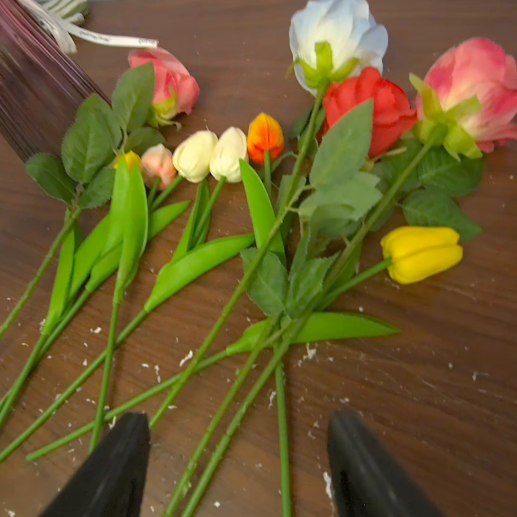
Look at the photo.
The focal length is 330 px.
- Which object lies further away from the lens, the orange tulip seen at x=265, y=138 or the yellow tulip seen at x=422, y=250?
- the orange tulip
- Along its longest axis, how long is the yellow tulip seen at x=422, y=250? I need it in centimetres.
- 4.3 centimetres
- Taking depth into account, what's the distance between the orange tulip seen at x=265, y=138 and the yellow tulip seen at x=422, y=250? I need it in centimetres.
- 14.6 centimetres
